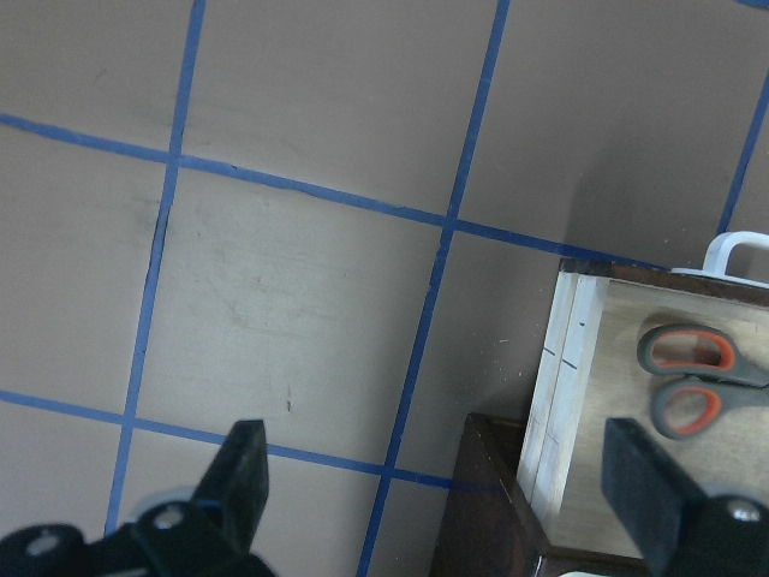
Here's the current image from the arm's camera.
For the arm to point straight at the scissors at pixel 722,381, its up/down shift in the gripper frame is 0.075 meters down.
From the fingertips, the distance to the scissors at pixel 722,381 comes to 0.321 meters.
